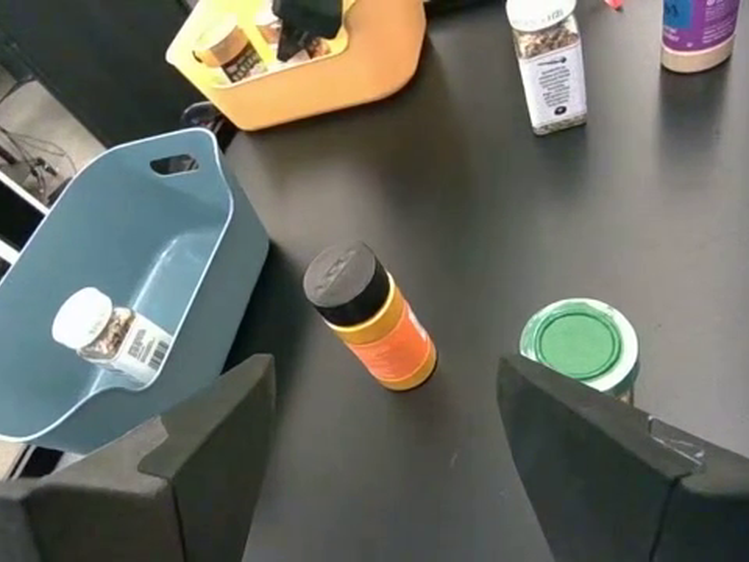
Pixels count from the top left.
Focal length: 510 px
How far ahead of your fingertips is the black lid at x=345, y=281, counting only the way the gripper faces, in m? Estimated 0.162 m.
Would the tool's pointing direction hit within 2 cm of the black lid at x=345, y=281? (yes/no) No
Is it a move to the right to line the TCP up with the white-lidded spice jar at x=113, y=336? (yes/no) No
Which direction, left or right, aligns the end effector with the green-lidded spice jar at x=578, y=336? It's right for the green-lidded spice jar at x=578, y=336.
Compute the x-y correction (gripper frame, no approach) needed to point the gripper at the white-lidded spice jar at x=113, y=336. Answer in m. Move 0.181 m to the left and 0.108 m down.
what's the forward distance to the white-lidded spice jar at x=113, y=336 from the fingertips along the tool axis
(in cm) Looks like 24.3 cm.
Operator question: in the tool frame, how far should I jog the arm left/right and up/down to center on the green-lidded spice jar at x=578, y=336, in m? The sideways and vertical offset from the gripper's axis to the green-lidded spice jar at x=578, y=336 is 0.086 m to the right and 0.034 m down.
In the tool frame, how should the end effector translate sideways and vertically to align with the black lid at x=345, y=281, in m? The sideways and vertical offset from the gripper's axis to the black lid at x=345, y=281 is 0.009 m to the left and 0.036 m down.
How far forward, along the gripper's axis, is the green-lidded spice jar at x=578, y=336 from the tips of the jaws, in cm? 9.0 cm more.
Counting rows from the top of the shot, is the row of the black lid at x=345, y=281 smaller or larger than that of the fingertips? The row number is smaller for the black lid at x=345, y=281.
